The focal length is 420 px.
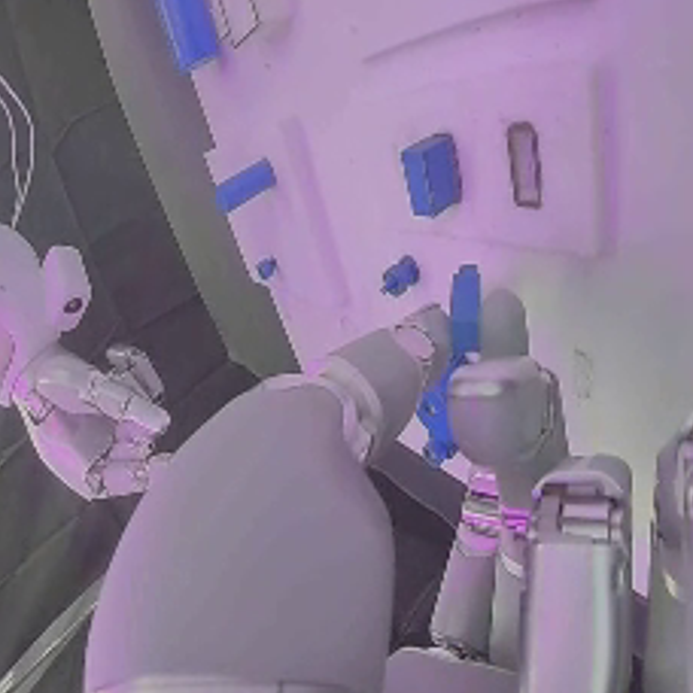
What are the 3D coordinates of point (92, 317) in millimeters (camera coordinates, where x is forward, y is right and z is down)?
(996, -665, -76)

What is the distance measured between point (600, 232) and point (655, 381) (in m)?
0.050

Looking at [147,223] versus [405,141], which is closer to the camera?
[405,141]

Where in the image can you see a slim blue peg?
(460, 323)

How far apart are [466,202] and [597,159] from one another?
0.056 meters

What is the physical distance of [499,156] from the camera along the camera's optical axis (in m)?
0.133

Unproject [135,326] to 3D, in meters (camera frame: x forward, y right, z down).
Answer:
(1.084, -0.583, -0.056)

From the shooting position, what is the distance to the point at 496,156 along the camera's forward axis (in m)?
0.134

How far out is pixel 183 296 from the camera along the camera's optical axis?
1.174m

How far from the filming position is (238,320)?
607mm

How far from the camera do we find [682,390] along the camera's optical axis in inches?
4.47

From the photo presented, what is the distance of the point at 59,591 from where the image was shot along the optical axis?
1.023 meters

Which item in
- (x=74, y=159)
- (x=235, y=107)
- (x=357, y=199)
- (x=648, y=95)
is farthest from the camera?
(x=74, y=159)

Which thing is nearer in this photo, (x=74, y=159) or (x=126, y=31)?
(x=126, y=31)

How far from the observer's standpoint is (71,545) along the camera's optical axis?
1.047 m

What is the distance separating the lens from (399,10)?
137 millimetres

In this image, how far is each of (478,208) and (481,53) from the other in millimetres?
47

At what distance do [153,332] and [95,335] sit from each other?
0.165 meters
